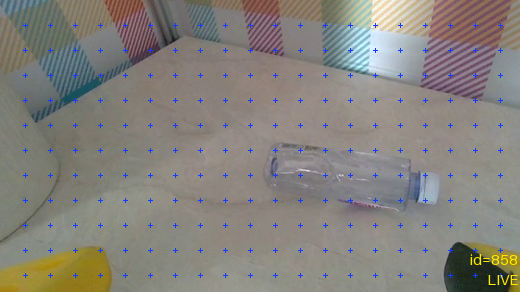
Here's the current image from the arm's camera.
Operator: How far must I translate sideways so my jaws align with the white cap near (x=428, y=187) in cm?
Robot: right: 15
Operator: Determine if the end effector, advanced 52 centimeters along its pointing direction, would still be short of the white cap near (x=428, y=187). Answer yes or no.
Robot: no
